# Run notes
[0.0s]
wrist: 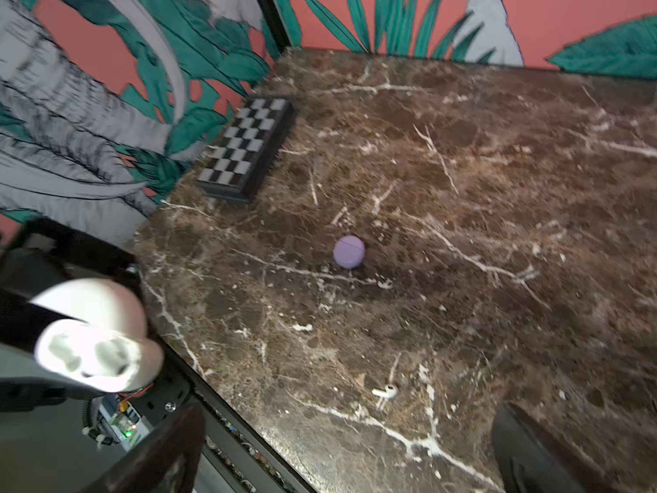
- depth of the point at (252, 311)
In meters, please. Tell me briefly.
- About 0.480 meters.
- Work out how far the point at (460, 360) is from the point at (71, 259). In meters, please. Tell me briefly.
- Around 0.382 meters.
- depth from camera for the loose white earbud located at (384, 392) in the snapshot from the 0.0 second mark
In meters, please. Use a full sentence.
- The camera is 0.359 meters from the loose white earbud located at (384, 392) in the snapshot from the 0.0 second mark.
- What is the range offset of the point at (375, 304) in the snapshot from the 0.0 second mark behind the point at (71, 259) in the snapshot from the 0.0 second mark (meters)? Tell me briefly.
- Looks like 0.222 meters.
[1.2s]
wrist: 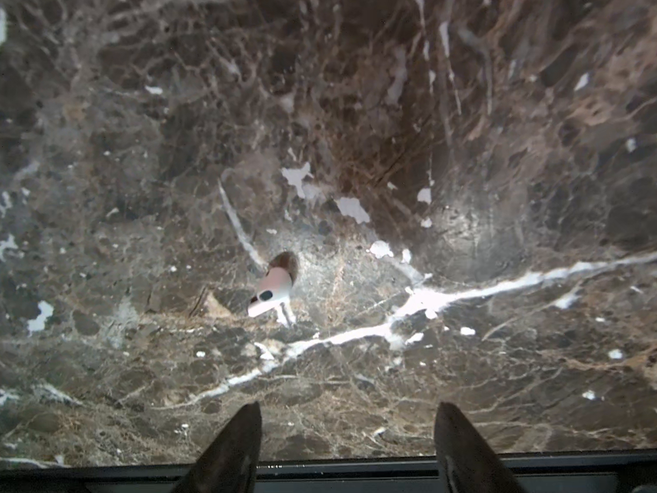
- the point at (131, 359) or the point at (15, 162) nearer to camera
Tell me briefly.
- Going with the point at (15, 162).
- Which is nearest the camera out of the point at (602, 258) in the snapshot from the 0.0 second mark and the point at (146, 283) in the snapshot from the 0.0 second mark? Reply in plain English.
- The point at (602, 258) in the snapshot from the 0.0 second mark, it seems.
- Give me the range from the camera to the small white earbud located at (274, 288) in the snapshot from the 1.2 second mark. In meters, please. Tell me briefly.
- The depth is 0.123 meters.
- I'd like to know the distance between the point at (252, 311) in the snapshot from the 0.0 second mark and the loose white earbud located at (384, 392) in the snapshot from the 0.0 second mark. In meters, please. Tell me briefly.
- Roughly 0.238 meters in a straight line.
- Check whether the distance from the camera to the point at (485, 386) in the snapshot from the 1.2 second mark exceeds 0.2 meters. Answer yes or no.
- no
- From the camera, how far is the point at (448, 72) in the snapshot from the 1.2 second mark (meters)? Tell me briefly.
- It's 0.092 meters away.
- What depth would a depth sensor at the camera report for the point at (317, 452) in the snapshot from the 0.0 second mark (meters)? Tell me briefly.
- It's about 0.359 meters away.
